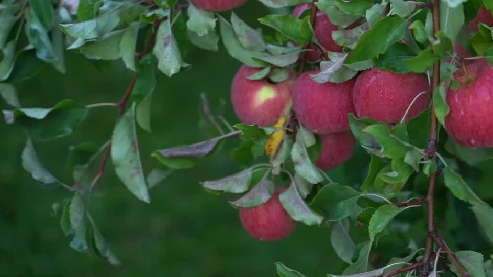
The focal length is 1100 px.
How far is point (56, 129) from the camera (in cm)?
115.7
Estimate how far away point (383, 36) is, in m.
0.918
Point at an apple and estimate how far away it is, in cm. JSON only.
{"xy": [485, 106], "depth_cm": 91.7}
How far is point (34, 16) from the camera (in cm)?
118.8
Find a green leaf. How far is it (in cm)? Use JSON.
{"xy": [129, 155], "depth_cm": 111.5}
